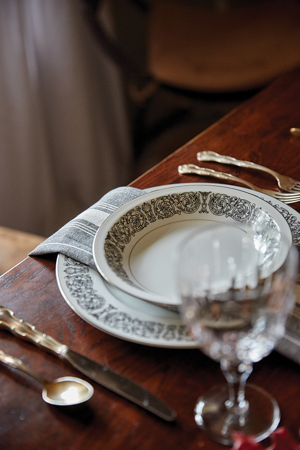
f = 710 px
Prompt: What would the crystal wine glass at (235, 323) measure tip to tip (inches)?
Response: ~6.8 inches.

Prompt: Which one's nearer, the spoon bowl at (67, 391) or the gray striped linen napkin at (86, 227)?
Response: The spoon bowl.

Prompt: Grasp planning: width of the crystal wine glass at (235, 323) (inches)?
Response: ~3.1 inches.

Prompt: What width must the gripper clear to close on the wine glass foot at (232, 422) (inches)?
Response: ~2.8 inches.

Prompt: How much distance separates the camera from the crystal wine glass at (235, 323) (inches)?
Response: ~21.9 inches.

